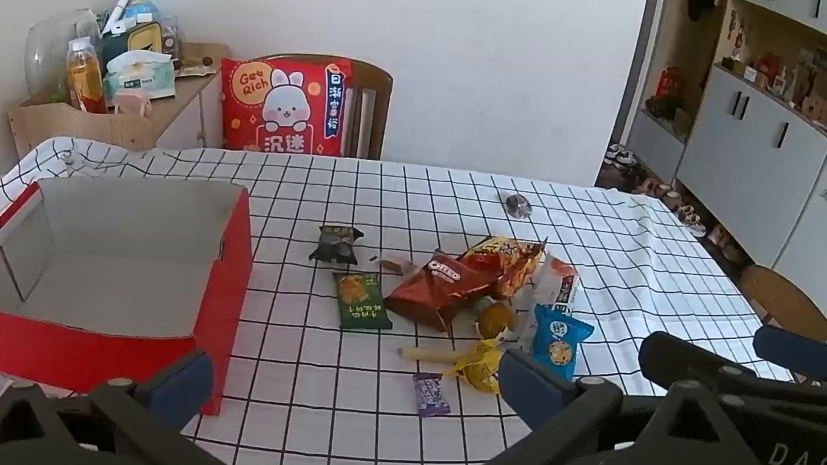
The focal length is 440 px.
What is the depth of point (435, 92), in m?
1.28
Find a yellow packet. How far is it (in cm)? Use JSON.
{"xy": [476, 361], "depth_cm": 37.8}
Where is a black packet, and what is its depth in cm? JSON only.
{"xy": [335, 244], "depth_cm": 51.0}
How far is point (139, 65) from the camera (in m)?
0.81
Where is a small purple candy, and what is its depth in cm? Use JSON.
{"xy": [430, 395], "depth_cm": 37.6}
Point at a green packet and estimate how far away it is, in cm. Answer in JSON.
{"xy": [361, 299], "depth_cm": 46.6}
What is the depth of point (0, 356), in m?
0.31
